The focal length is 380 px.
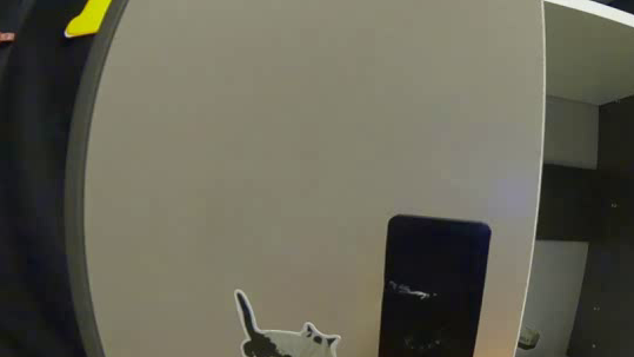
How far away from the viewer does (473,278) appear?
0.338 feet

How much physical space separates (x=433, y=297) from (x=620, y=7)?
551mm

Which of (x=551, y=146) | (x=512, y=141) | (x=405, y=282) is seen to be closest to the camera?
(x=405, y=282)

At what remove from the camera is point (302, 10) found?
175mm

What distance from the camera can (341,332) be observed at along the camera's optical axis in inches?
6.09

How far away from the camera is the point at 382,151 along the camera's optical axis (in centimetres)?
15.4

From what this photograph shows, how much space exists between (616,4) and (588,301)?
1.674ft

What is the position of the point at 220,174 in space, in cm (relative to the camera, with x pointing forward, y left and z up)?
(18.2, 4.8, 0.3)

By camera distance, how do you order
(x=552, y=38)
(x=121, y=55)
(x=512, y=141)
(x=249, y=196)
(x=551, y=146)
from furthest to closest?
(x=551, y=146)
(x=552, y=38)
(x=121, y=55)
(x=249, y=196)
(x=512, y=141)

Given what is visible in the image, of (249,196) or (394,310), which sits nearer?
(394,310)

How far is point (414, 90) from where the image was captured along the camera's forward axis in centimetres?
15.1

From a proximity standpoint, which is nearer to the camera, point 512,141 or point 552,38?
point 512,141

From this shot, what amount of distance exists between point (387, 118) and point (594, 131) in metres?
0.474

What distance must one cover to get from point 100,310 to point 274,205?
161 mm

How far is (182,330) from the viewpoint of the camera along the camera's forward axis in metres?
0.189

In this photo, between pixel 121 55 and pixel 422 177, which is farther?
pixel 121 55

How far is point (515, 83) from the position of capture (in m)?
0.138

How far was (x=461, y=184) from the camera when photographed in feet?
0.464

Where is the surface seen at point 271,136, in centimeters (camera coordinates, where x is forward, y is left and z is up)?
(17.3, 2.2, 2.2)

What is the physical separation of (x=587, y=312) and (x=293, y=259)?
50.2 centimetres

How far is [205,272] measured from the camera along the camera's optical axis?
18.3 centimetres

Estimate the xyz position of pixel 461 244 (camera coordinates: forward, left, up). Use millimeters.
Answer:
(105, -43, -22)

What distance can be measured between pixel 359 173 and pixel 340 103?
0.037 m
